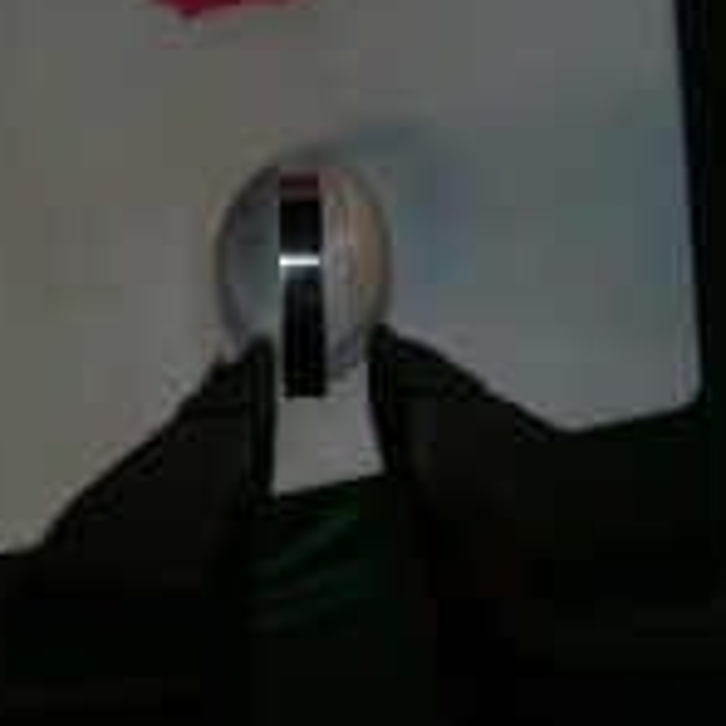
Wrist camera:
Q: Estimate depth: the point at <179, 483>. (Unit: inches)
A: Somewhere near 3.6 inches.
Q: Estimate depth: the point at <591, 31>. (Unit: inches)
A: Somewhere near 10.1 inches.
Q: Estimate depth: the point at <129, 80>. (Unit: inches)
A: Somewhere near 9.6 inches.
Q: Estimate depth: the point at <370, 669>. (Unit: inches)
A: Somewhere near 11.2 inches.
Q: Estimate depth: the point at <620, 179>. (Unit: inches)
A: Somewhere near 10.5 inches.
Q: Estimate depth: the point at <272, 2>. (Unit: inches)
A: Somewhere near 9.6 inches.
